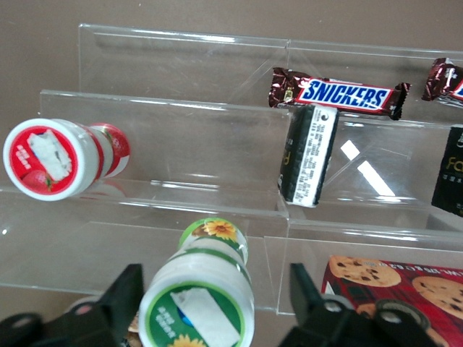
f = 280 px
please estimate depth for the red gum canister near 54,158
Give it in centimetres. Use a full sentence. The distance between the lens and the red gum canister near 54,158 is 17.9cm.
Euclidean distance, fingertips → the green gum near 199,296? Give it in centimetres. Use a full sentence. The green gum near 199,296 is located 3.3cm from the end effector's fingertips.
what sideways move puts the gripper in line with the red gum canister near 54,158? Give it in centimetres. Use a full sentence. Seen from the wrist camera, the red gum canister near 54,158 is offset from the fingertips by 10.7cm left.
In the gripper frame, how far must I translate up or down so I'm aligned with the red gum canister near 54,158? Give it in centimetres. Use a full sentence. Seen from the wrist camera, the red gum canister near 54,158 sits off the gripper axis vertically, at 6.0cm up.
